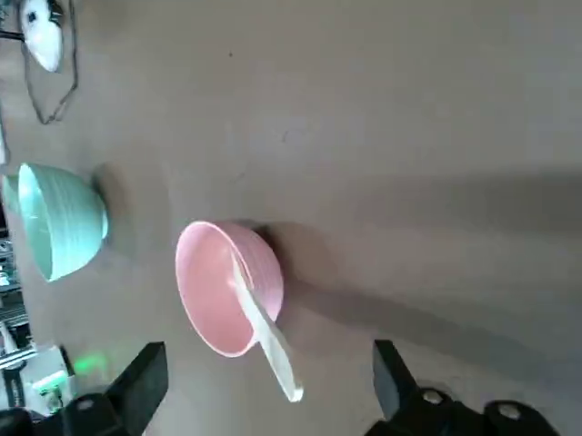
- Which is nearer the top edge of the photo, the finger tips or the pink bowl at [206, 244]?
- the pink bowl at [206, 244]
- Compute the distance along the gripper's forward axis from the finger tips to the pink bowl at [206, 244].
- 0.185 m
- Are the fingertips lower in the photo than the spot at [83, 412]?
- no
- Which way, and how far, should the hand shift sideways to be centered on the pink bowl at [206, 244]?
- 0.074 m left
